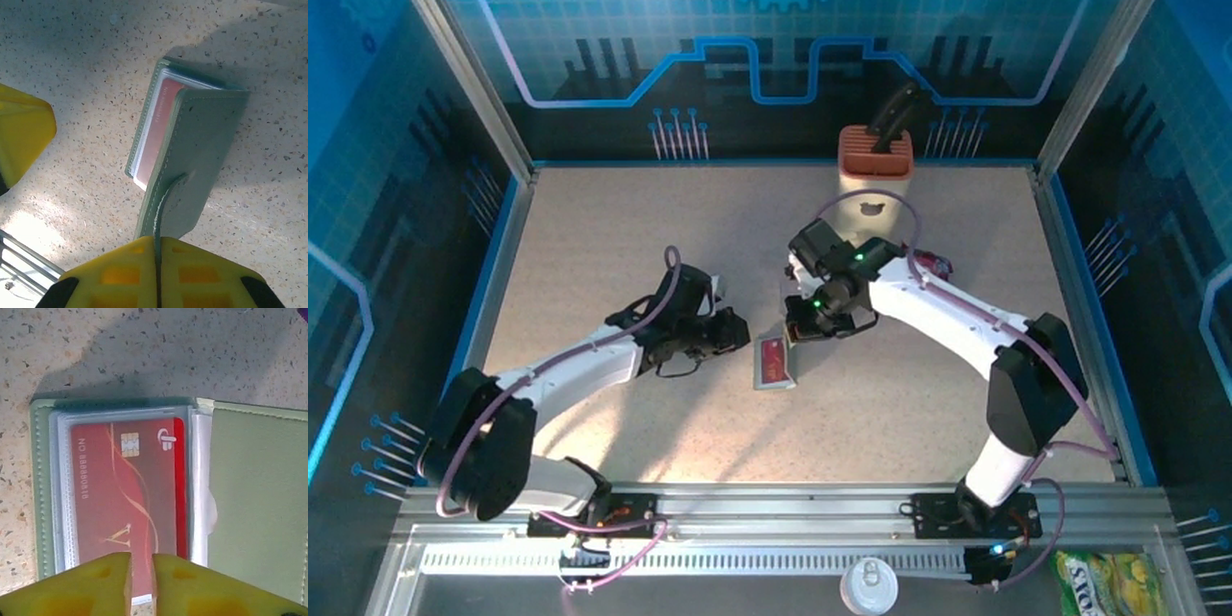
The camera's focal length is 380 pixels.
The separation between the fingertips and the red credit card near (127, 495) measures 8.2 cm.
